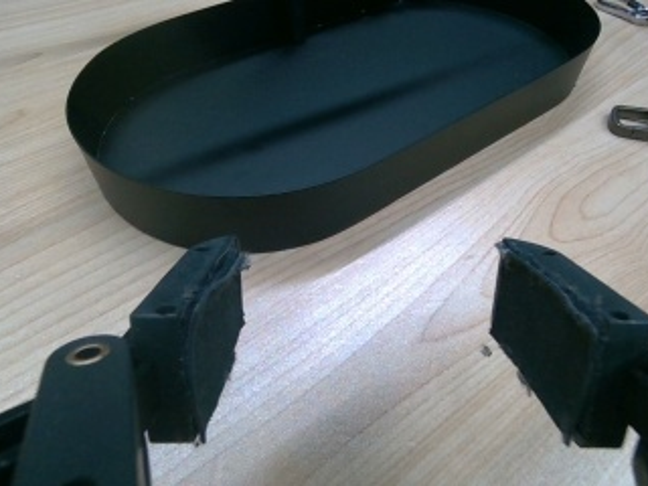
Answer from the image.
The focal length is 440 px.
* **the black oval tray at (302, 213) to point (515, 254) dist:** 8.6 centimetres
* **depth at point (598, 65):** 27.3 centimetres
* **depth order the black oval tray at (302, 213) vs point (128, 367) - farther:** the black oval tray at (302, 213)
